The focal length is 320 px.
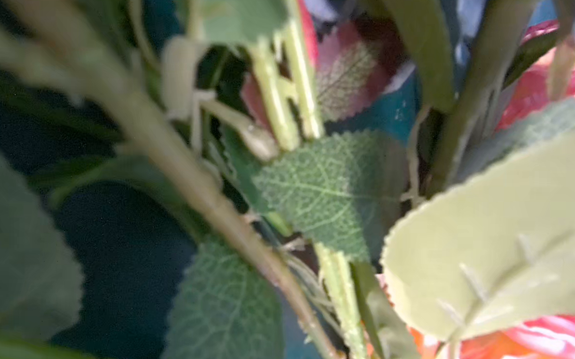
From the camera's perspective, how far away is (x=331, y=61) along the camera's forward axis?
0.240ft

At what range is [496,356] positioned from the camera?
0.370ft

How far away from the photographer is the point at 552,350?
0.107 meters

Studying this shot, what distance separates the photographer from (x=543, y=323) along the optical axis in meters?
0.107
